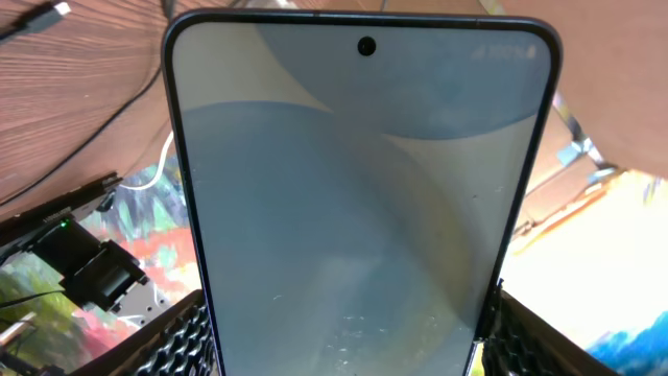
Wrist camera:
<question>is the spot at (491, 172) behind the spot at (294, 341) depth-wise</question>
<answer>no</answer>
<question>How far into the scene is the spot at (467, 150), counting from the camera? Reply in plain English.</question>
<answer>That's 71 millimeters.</answer>
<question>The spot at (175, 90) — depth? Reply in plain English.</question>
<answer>About 67 millimeters from the camera.</answer>
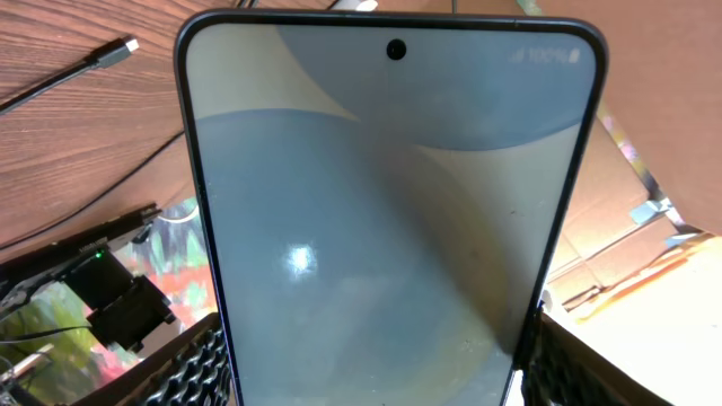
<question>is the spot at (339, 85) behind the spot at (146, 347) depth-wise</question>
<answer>no</answer>
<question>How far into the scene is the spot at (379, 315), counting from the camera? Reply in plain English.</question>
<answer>That's 86 millimeters.</answer>
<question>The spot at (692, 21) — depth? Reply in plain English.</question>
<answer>About 447 millimeters from the camera.</answer>
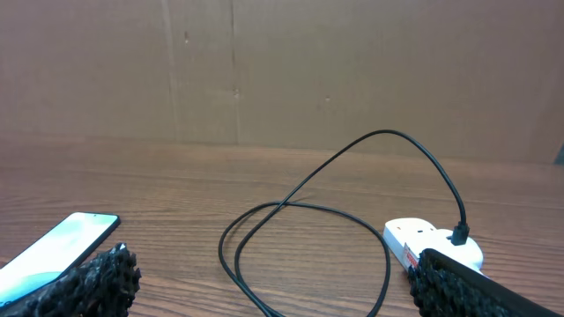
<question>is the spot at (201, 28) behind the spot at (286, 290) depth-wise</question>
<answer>yes</answer>
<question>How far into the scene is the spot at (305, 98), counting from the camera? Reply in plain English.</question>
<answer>That's 594 millimeters.</answer>
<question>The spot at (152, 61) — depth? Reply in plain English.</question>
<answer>About 606 millimeters from the camera.</answer>
